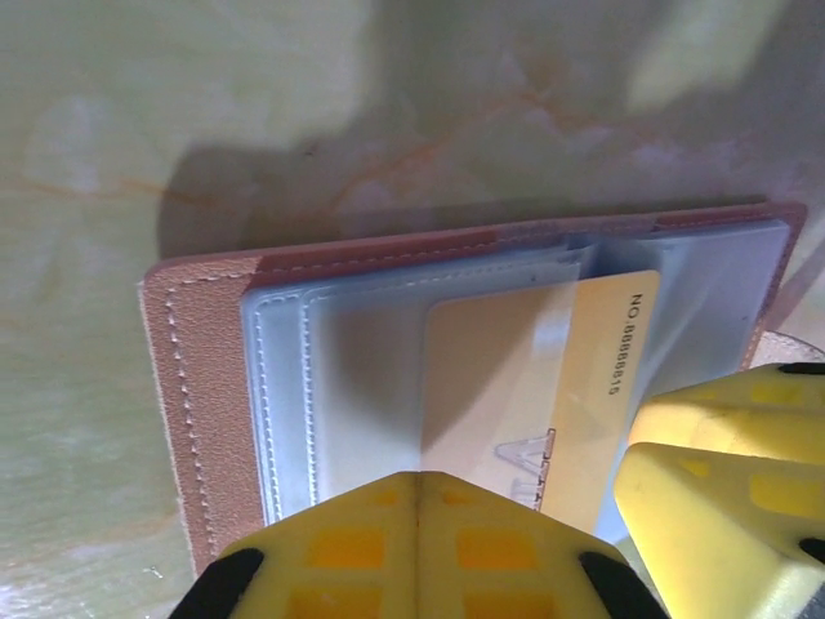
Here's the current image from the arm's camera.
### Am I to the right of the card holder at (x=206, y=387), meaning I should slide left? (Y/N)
Y

